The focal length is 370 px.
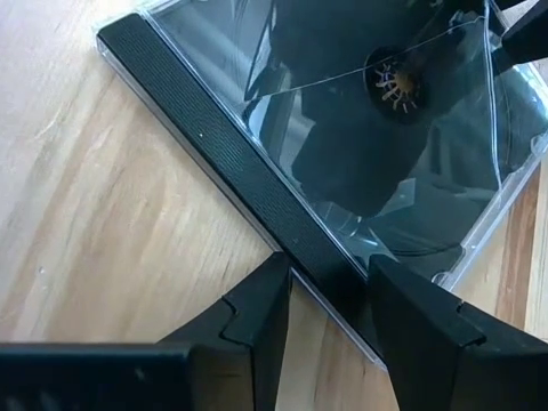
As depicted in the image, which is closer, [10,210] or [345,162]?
[10,210]

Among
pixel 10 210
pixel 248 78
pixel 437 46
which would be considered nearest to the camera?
pixel 10 210

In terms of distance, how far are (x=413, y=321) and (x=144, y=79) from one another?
0.082 metres

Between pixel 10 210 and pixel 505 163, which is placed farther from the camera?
pixel 505 163

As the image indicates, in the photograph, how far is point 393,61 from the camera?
4.74 inches

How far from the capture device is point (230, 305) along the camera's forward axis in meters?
0.072

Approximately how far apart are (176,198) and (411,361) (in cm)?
6.5

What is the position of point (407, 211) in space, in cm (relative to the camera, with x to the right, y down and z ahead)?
(4.2, 0.2, 11.5)

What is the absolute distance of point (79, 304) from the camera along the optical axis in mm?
84

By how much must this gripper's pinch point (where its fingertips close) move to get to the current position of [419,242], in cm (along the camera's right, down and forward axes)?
(2.8, -0.8, 0.6)

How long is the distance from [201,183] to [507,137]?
0.117m

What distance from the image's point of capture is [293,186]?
10.2 centimetres

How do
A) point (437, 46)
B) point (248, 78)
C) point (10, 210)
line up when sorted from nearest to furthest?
1. point (10, 210)
2. point (248, 78)
3. point (437, 46)

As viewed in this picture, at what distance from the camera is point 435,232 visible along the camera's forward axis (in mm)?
117

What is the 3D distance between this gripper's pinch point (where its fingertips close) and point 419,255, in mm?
29

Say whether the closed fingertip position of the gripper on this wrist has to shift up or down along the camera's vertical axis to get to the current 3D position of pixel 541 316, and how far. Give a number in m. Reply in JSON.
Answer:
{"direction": "down", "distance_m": 0.023}

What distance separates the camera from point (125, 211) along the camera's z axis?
8.8 centimetres

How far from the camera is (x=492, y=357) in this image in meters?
0.049

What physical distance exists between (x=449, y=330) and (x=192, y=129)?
0.073 m

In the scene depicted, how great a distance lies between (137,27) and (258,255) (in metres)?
0.063

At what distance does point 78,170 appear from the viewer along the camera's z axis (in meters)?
0.086

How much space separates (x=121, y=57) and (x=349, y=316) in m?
0.087

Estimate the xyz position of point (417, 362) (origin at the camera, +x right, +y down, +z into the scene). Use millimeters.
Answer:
(29, 32, 72)

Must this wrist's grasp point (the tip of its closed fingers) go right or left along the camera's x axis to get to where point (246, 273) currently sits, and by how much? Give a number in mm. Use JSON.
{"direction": "left", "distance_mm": 25}

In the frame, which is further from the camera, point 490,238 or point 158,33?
point 490,238

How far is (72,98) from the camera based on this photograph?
8.7cm

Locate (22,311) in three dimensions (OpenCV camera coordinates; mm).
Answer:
(-52, 22, 80)
